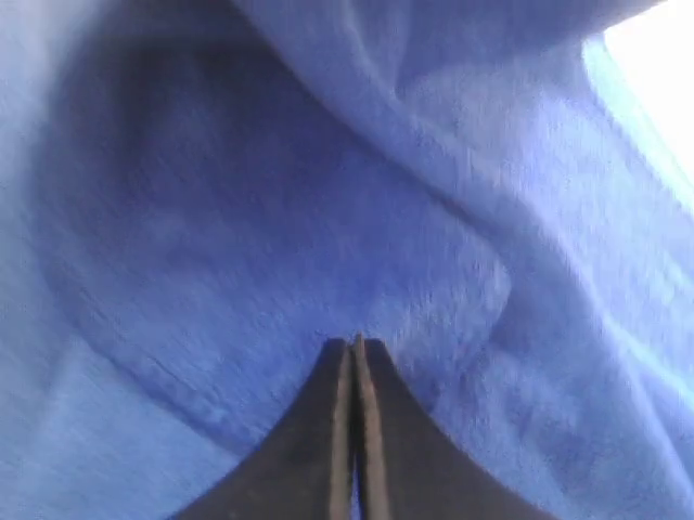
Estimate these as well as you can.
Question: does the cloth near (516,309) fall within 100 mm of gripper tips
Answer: yes

